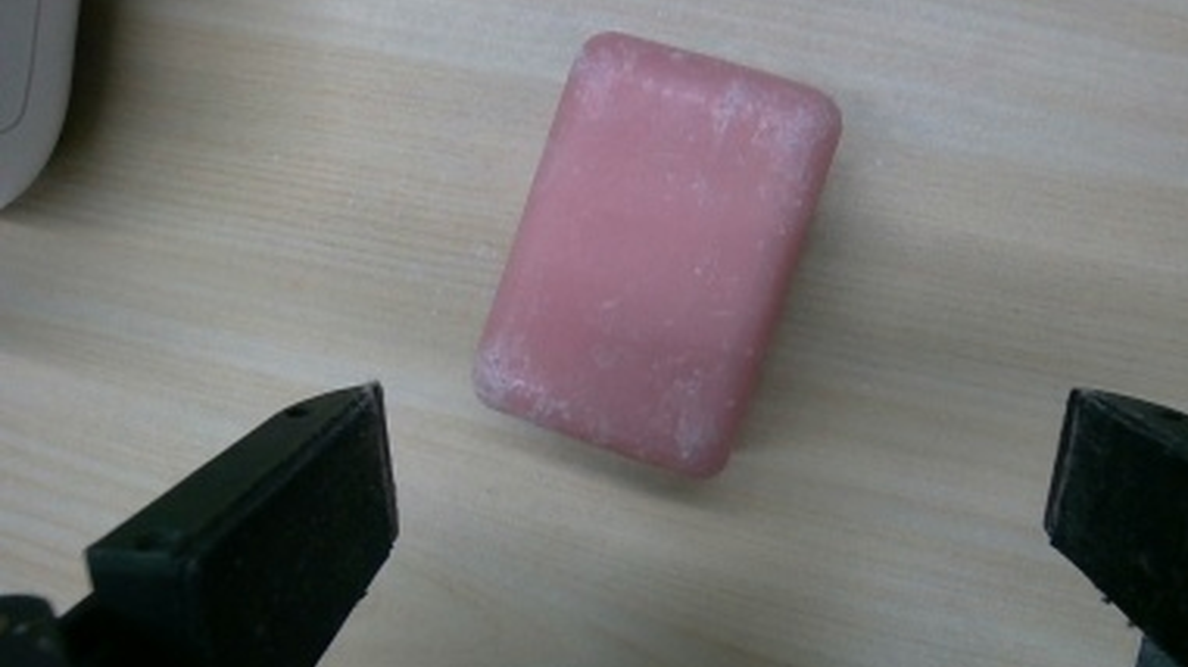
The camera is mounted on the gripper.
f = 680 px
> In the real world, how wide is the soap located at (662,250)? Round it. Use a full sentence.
For the soap located at (662,250), the width is 2 inches.
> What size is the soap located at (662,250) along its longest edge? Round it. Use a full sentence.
The maximum extent of the soap located at (662,250) is roughly 3 inches.
